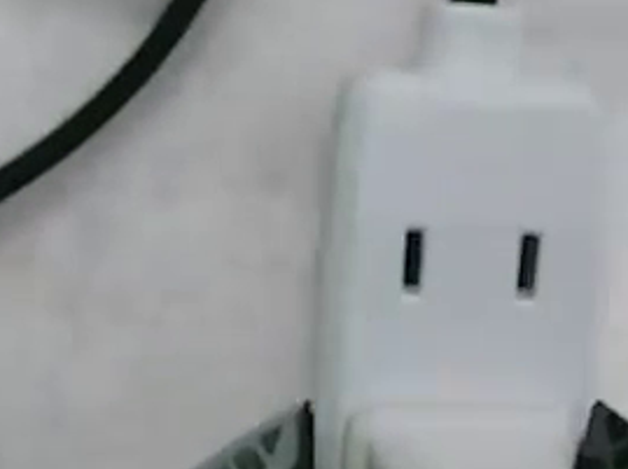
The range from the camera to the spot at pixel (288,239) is 5.1 inches.
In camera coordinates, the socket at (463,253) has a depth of 4.0 inches.
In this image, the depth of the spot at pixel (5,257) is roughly 5.3 inches.
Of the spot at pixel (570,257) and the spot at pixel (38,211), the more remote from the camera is the spot at pixel (38,211).
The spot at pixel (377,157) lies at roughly 4.1 inches from the camera.
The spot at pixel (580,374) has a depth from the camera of 4.1 inches.
